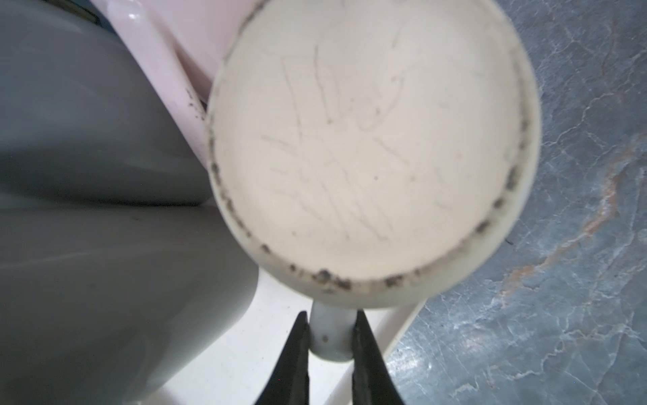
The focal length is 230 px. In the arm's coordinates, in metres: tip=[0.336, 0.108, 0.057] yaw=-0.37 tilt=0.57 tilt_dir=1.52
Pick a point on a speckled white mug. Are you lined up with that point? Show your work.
Speckled white mug: pixel (374, 120)
Spot straight below the gripper: (329, 326)
Gap right in the picture ≈ 0.018 m
Gap up in the picture ≈ 0.064 m
Picture right, in the arm's axes = (cos(yaw), sin(yaw)) = (cos(-0.37), sin(-0.37)) = (0.932, -0.362)
Picture up, in the arm's axes = (-sin(yaw), cos(yaw)) = (0.362, 0.932)
Move = gap right × picture right + gap up × picture up = 0.018 × (0.932, -0.362) + 0.064 × (0.362, 0.932) = (0.040, 0.053) m
Target = tip + move = (0.336, 0.108) + (0.040, 0.053) = (0.376, 0.161) m
Distance to move = √(0.040² + 0.053²) = 0.066 m
Lined up (within 0.02 m)? 0.066 ≥ 0.02, so no
